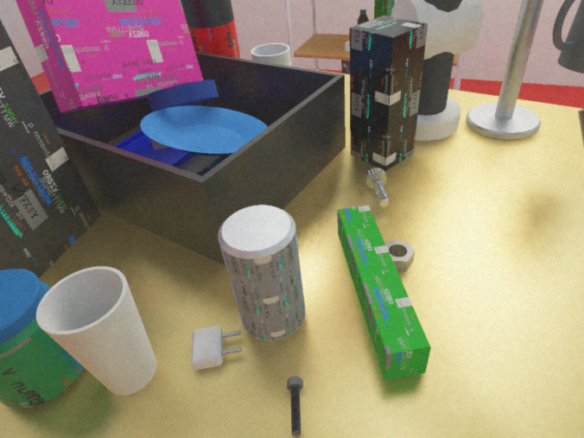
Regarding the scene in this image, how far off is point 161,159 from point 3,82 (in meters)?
0.265

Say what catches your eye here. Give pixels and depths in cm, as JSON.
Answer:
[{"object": "plug", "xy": [210, 347], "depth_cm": 38.5}, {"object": "bolt", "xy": [295, 409], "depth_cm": 33.8}, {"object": "plate", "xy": [201, 129], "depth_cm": 57.7}]

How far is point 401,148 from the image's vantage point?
23.66 inches

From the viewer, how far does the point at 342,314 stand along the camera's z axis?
41.7 centimetres

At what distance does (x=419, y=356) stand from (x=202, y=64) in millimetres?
608

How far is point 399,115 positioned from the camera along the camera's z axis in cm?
56.0

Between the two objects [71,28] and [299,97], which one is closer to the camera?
[71,28]

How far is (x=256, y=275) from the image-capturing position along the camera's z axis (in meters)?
0.337

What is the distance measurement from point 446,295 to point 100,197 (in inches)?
18.21

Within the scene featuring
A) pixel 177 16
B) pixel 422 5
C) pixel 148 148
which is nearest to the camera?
pixel 422 5

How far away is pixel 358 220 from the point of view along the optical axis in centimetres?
46.1

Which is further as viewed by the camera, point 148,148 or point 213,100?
point 213,100

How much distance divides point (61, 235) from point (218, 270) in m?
0.210

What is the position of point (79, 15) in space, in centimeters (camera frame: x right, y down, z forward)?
(-25.9, -24.8, 51.1)

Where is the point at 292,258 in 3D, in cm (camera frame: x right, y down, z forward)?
(0.1, 3.4, 34.7)

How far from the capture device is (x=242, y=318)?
1.304 feet

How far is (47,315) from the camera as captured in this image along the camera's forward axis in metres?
0.324

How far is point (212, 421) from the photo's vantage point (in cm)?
34.8
